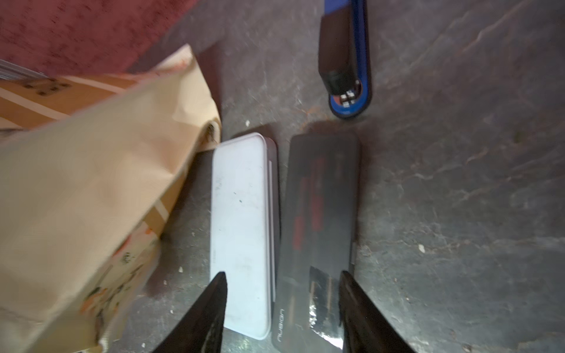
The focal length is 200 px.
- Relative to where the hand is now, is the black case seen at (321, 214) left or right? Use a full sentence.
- Relative to my fingers, the black case seen at (321, 214) is on my right.
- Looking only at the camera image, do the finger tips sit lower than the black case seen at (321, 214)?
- Yes.
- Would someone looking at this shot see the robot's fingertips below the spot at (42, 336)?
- No.
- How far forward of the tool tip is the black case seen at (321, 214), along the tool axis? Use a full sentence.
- The remaining forward travel before the fingers are even with the black case seen at (321, 214) is 0.086 m.
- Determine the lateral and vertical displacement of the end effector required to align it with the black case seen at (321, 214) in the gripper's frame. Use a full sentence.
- To center the black case seen at (321, 214) on the tool axis, the gripper moves 0.038 m right and 0.026 m down.
